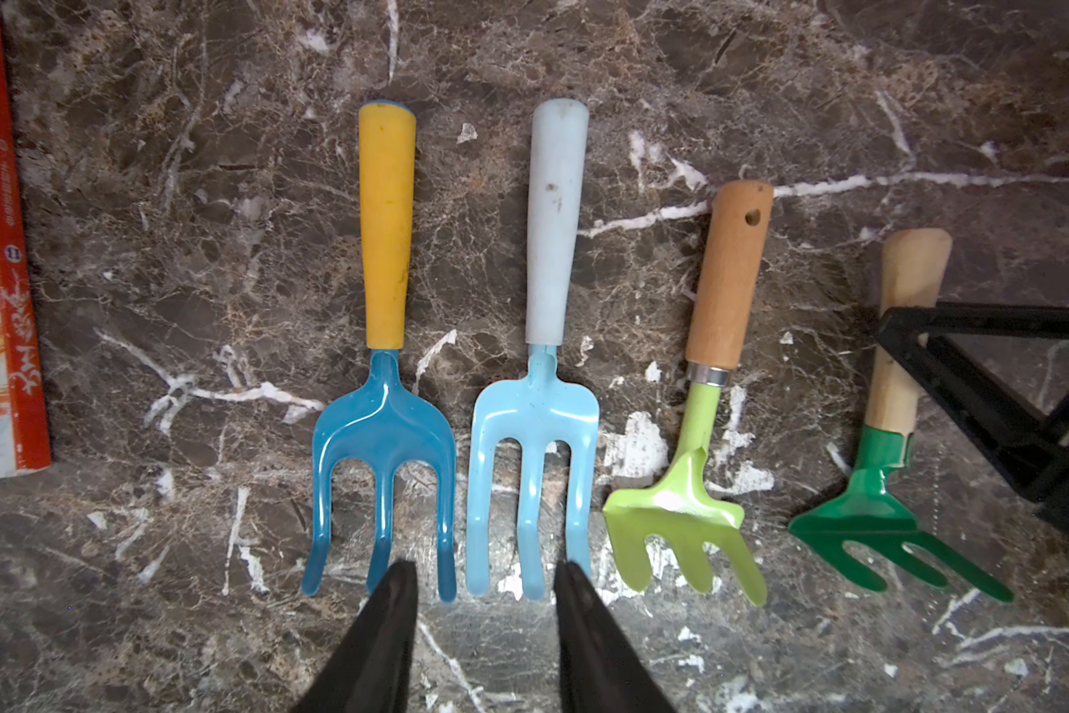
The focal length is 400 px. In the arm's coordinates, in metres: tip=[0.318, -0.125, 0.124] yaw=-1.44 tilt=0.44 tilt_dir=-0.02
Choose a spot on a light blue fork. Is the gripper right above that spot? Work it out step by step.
Light blue fork: at (539, 411)
Going straight down, the gripper lands at: (470, 459)
Offset right in the image ≈ 0.034 m
Offset up in the image ≈ 0.023 m
Image right, in the arm's axes = (cos(yaw), sin(yaw)) = (cos(-1.44), sin(-1.44)) = (0.130, -0.991)
Image up, in the arm's axes = (-sin(yaw), cos(yaw)) = (0.991, 0.130)
Move = offset right × image right + offset up × image up = 0.034 × (0.130, -0.991) + 0.023 × (0.991, 0.130) = (0.027, -0.031) m
New position = tip + move = (0.318, -0.125) + (0.027, -0.031) = (0.345, -0.156) m
Distance to move = √(0.027² + (-0.031)²) = 0.041 m
Lined up (within 0.02 m)? 0.041 ≥ 0.02, so no
